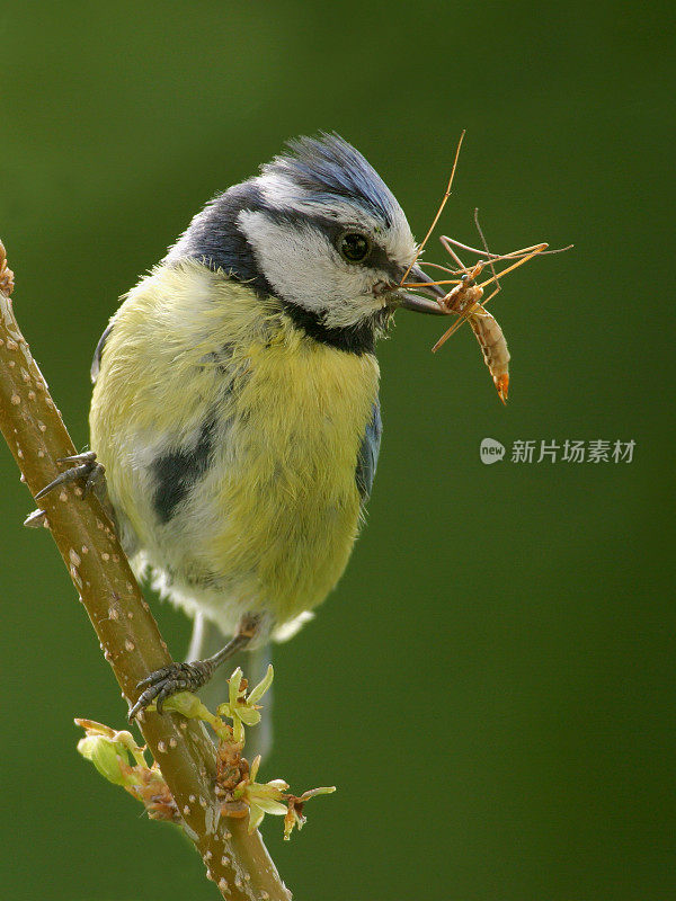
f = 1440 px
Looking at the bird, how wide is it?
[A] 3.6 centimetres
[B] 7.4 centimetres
A
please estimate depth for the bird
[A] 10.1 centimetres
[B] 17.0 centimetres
B
